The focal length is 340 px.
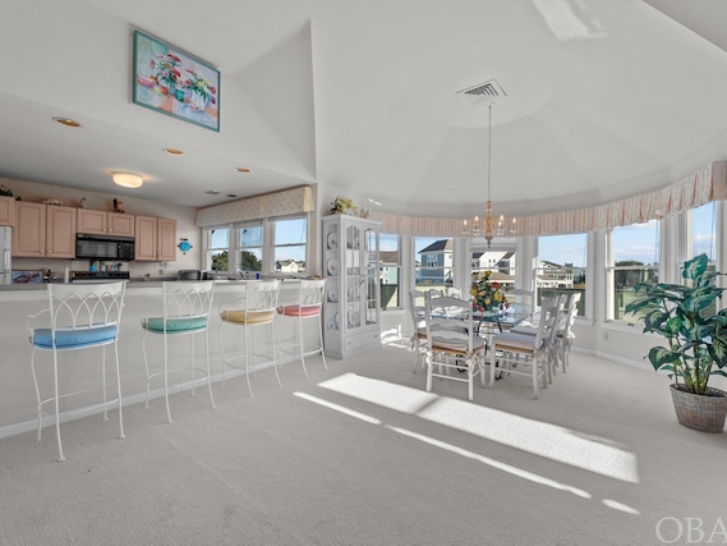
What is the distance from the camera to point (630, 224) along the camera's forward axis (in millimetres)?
4584

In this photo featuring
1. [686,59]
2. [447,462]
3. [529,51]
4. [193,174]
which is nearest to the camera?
[447,462]

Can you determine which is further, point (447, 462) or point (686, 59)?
point (686, 59)

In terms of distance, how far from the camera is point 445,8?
9.24ft

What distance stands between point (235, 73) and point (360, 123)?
150 cm

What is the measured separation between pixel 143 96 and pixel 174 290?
170cm

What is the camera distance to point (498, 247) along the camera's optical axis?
20.2 feet

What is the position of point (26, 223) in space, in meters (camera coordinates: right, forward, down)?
(-4.37, 4.30, -0.64)

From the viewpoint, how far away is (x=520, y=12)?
2834 mm

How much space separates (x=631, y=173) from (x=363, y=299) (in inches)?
155

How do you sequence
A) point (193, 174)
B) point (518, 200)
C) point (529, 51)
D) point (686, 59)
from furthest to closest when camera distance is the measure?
1. point (518, 200)
2. point (193, 174)
3. point (529, 51)
4. point (686, 59)

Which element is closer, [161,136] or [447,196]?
[161,136]

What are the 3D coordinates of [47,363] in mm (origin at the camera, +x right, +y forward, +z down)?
(-2409, 2538, 693)

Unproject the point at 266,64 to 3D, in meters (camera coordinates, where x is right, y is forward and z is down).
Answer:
(-1.00, 3.50, -2.15)

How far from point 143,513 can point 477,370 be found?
3573 mm

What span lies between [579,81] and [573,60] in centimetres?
38

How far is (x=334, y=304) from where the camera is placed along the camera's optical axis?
480 centimetres

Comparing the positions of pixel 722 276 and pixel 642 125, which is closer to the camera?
pixel 722 276

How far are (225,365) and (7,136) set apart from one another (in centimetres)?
290

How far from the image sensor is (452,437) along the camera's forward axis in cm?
249

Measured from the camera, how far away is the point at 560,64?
11.2ft

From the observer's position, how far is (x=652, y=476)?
2061 millimetres

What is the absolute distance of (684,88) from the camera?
3.01 meters
